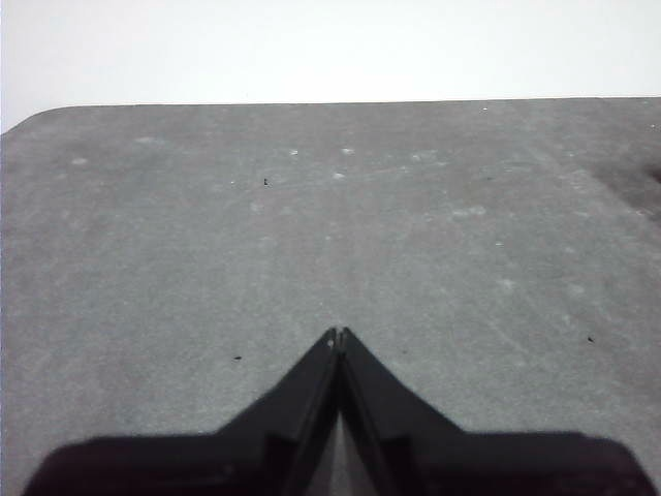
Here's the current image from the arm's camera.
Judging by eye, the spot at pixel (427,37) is 26.2in from the camera.
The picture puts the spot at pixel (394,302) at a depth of 12.6in.
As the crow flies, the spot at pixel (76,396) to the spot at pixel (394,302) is 7.7in.
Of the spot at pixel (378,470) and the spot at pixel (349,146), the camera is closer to the spot at pixel (378,470).
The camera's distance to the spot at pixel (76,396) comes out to 10.0in.
